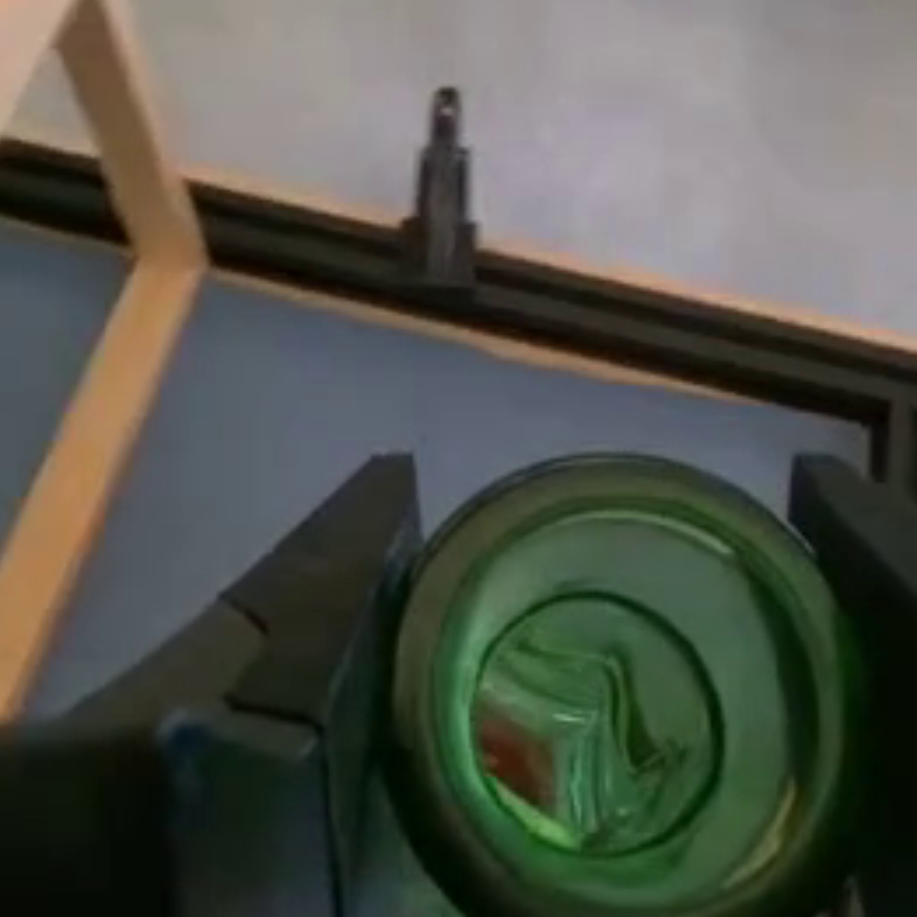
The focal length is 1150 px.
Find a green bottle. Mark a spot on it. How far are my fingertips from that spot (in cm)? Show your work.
Where the fingertips would meet: pixel (604, 527), depth ≈ 10.9 cm
Green bottle: pixel (624, 677), depth ≈ 8.6 cm
Ahead = object depth - fingertip depth = 8.6 - 10.9 = -2.3 cm
Right of the fingertips ≈ -0.1 cm
Down from the fingertips ≈ 0.7 cm
Distance = √(ahead² + right² + down²) = √((-2.3)² + (-0.1)² + 0.7²) = 2.4 cm
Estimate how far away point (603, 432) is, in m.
0.36
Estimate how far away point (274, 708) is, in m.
0.06
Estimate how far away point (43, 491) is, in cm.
33.4
